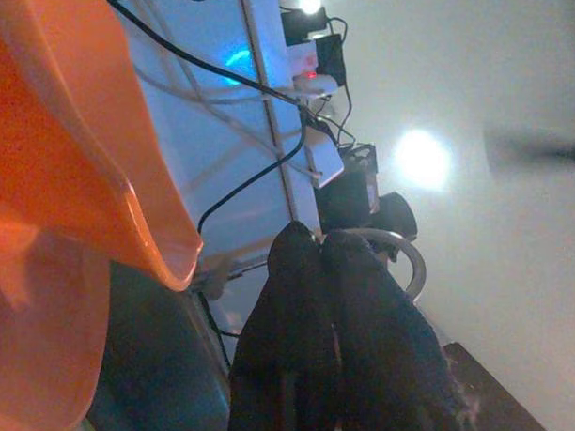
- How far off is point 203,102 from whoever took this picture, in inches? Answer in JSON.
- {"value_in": 18.8}
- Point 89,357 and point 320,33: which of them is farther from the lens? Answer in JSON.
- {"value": "point 320,33"}
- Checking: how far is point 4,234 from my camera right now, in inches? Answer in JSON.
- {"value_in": 5.7}
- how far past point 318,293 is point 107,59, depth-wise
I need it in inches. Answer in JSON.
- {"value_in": 6.4}
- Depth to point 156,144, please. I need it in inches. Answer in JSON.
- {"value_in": 10.1}
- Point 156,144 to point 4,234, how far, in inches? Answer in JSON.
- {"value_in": 4.9}
